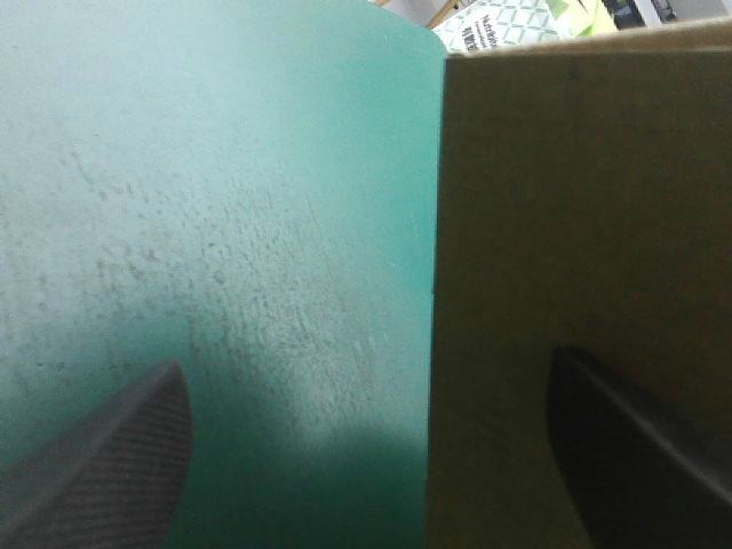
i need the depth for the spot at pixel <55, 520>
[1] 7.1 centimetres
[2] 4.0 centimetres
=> 1
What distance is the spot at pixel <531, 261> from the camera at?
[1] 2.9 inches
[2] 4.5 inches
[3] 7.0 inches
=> 2
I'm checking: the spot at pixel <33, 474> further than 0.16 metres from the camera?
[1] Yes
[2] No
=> 2
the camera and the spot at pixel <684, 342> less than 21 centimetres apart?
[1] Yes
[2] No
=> 1
